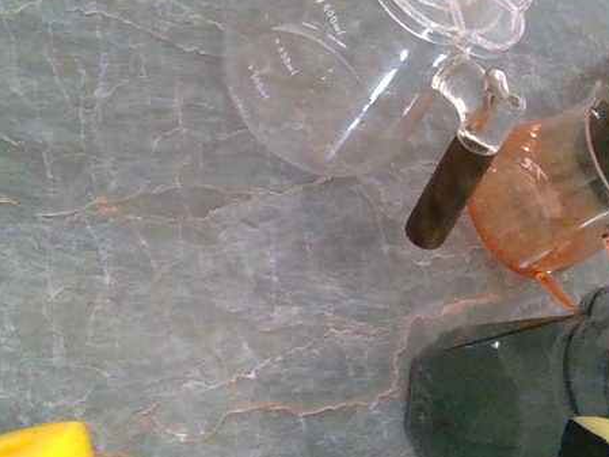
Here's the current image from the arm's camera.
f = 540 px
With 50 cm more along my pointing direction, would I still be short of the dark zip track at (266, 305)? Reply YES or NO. I'd need a view that shows the dark zip track, and this one doesn't.
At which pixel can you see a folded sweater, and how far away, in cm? I can't find the folded sweater in this picture.
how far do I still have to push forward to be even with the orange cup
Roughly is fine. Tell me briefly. About 22 cm, forward only.
